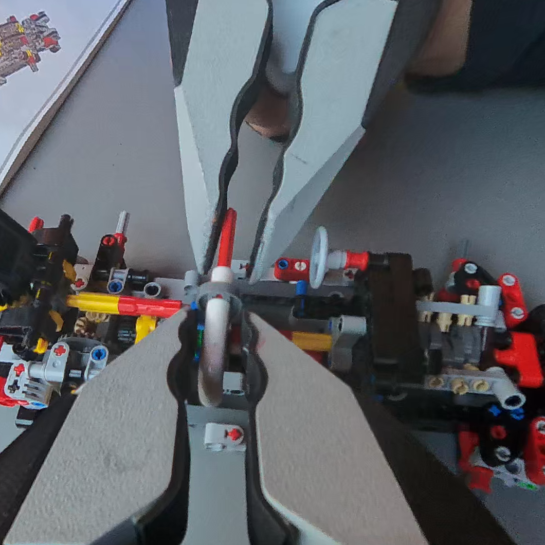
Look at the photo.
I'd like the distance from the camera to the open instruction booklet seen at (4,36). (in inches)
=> 12.3
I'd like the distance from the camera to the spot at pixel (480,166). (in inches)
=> 11.0
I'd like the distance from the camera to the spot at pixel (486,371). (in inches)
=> 6.4
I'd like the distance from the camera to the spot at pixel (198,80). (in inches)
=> 6.2
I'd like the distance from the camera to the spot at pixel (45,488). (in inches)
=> 2.4
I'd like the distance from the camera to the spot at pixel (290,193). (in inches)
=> 6.0
